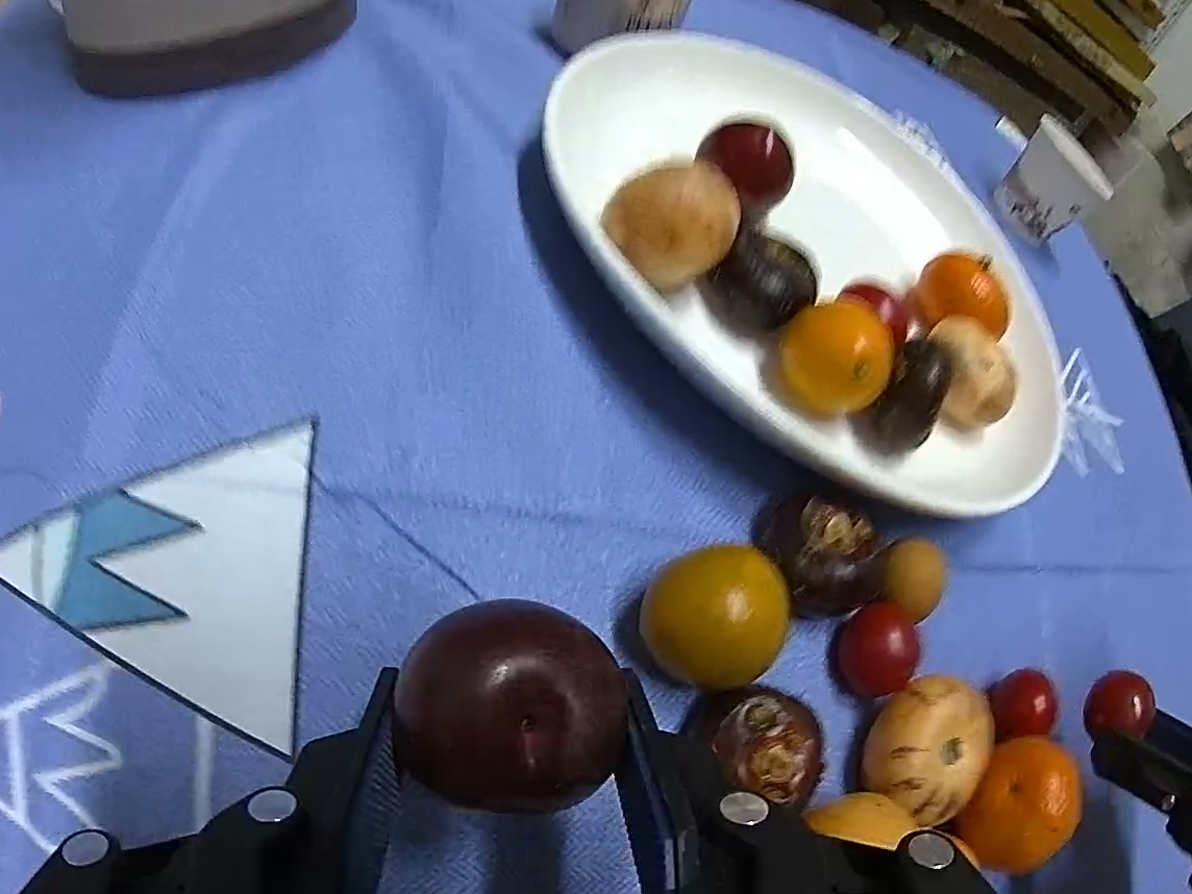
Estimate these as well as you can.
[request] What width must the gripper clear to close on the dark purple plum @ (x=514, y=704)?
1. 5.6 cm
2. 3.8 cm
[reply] 2. 3.8 cm
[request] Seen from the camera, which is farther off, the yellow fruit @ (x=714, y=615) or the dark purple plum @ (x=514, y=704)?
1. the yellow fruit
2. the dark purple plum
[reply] 1. the yellow fruit
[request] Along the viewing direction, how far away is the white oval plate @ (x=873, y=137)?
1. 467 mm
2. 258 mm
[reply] 2. 258 mm
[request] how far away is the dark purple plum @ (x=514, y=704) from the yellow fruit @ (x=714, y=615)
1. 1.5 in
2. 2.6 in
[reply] 2. 2.6 in
